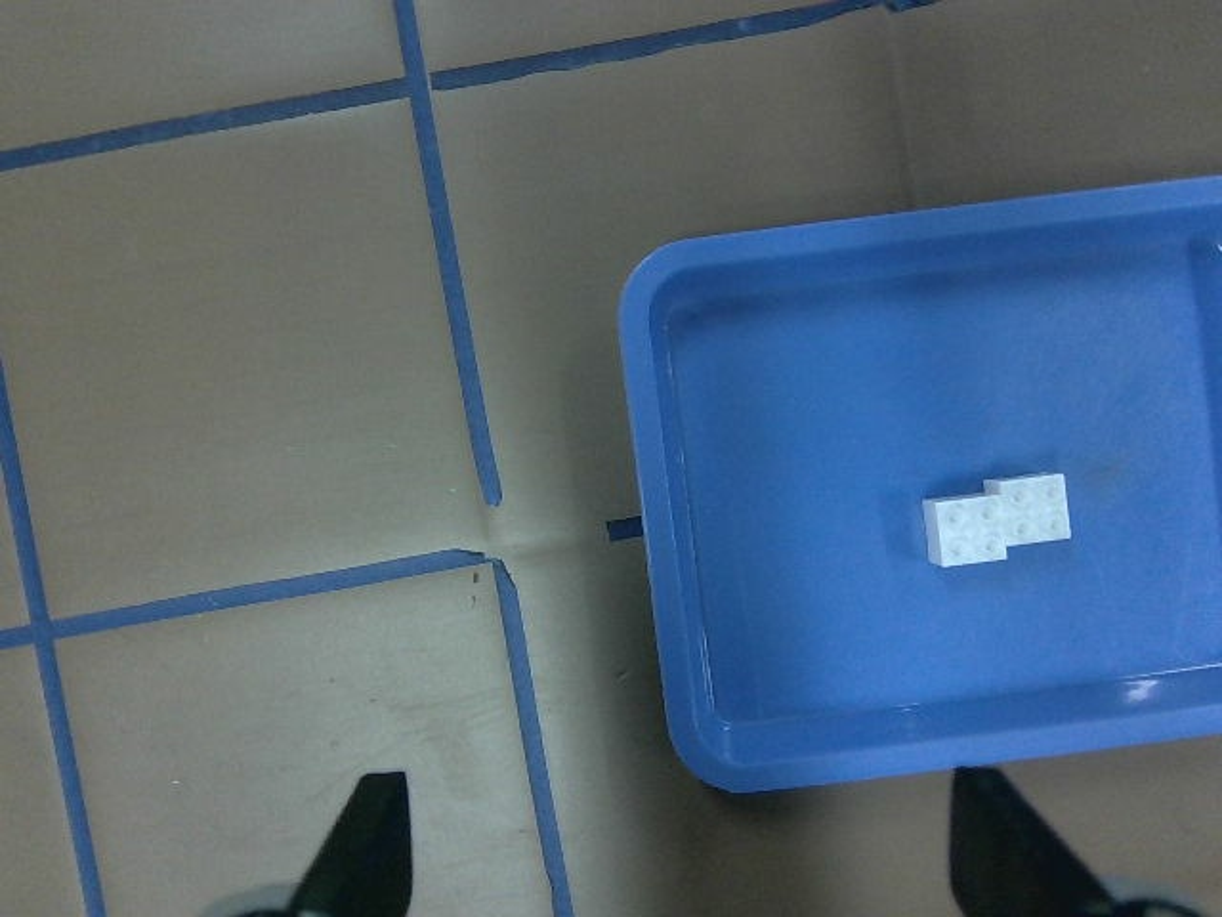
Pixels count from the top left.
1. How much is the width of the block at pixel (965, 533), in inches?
Approximately 1.4 in.
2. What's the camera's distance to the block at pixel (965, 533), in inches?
Approximately 17.0 in.
